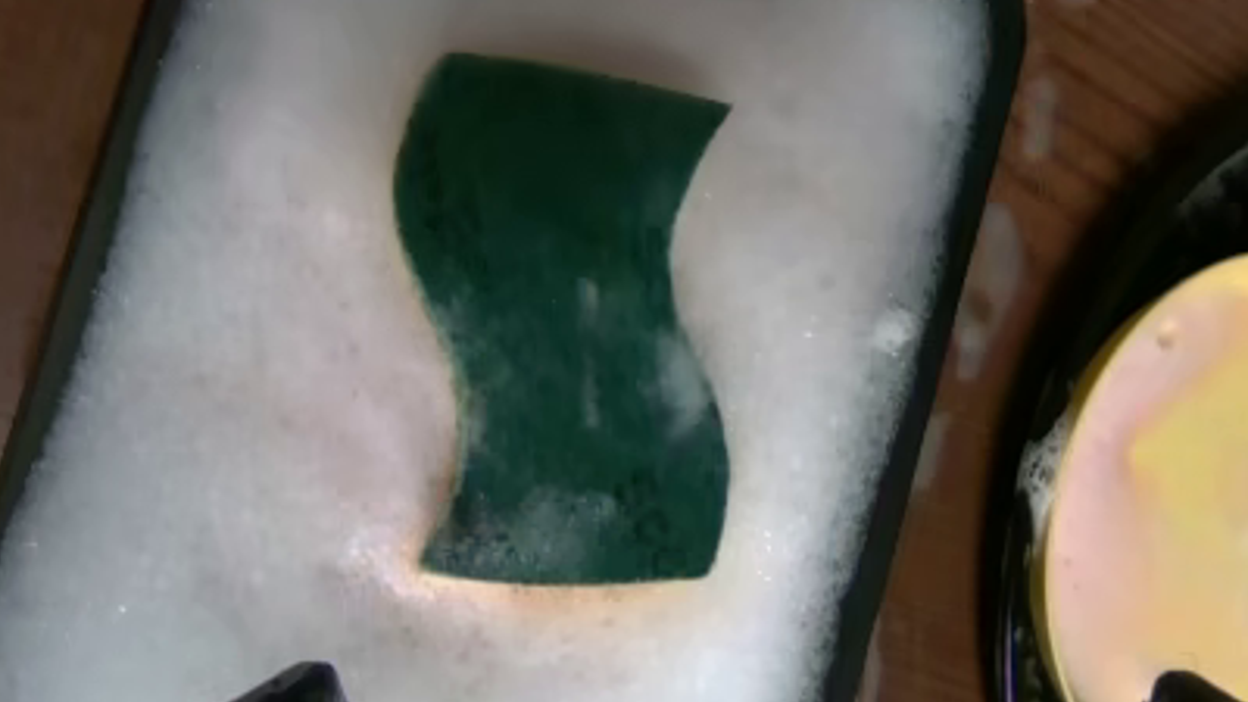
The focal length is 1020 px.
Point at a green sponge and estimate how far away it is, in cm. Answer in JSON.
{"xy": [569, 319], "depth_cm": 22.4}
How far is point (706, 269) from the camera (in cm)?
24.5
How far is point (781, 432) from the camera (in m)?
0.250
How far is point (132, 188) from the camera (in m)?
0.196
